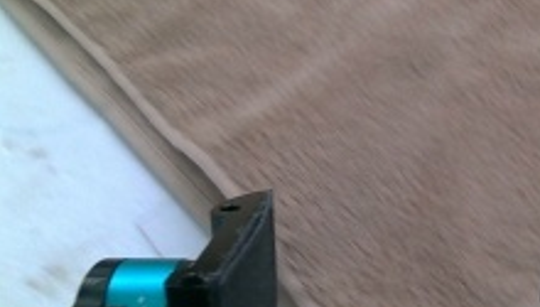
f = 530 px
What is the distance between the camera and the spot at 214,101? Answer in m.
Around 0.213 meters
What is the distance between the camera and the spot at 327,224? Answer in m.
Around 0.166 meters
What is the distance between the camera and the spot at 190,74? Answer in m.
Around 0.226 meters
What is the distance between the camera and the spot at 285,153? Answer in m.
Around 0.189 meters
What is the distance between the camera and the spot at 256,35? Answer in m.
Around 0.238 meters
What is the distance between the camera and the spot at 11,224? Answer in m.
Around 0.187 meters
